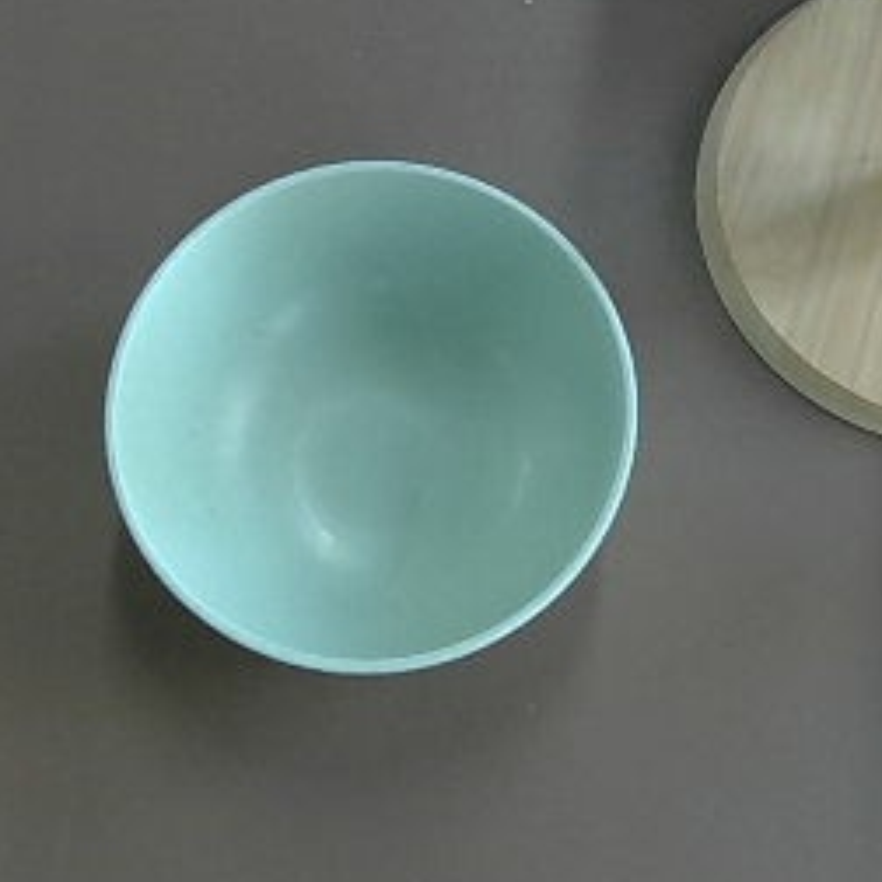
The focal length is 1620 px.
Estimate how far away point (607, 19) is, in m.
0.503
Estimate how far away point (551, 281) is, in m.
0.425
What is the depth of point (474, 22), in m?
0.502
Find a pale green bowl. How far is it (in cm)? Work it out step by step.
Pixel: (372, 376)
Endpoints: (186, 602), (557, 231)
Apparent size = sqrt((557 - 186)^2 + (602 - 231)^2) = 525 px
Actual size: about 13.3 cm
Depth = focal length * actual size / apparent size = 1620 * 13.3 / 525 = 41.0 cm
